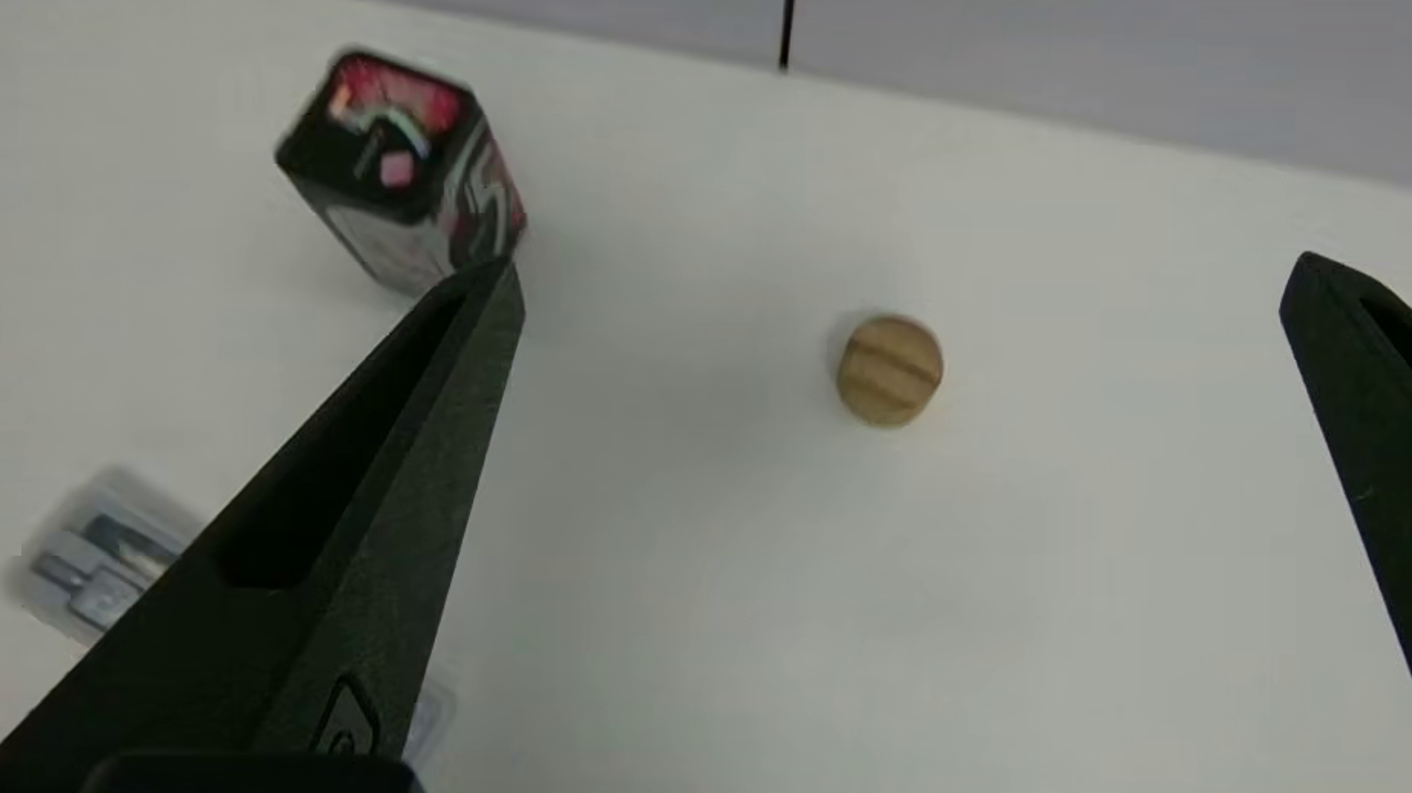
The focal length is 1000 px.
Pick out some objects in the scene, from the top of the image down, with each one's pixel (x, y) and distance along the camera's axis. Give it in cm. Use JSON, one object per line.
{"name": "black box", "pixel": [403, 164], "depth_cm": 26.1}
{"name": "round wooden block", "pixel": [890, 368], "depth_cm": 31.5}

